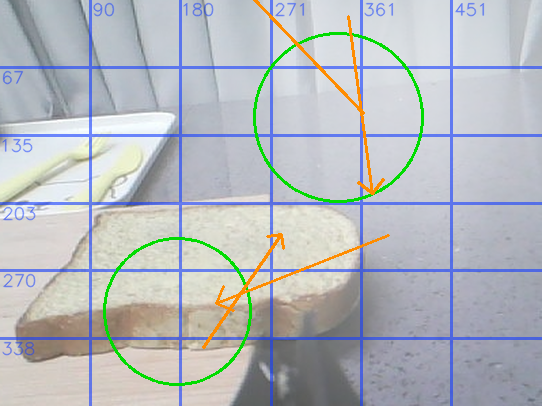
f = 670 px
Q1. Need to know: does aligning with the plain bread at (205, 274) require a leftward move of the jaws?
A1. yes

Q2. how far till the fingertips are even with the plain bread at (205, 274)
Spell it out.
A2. one hundred seventy millimetres

